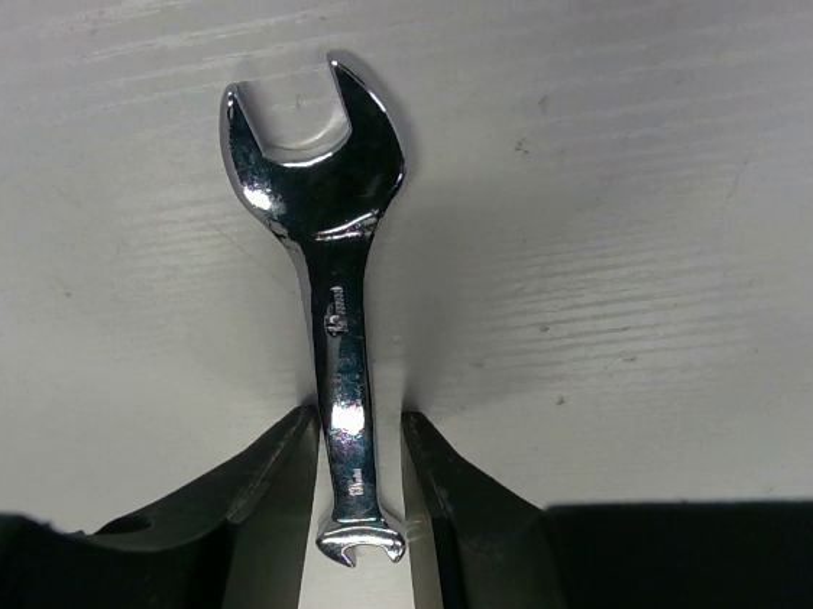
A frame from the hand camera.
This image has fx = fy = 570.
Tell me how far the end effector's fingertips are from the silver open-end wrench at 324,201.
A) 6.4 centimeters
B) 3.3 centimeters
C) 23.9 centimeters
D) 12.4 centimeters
A
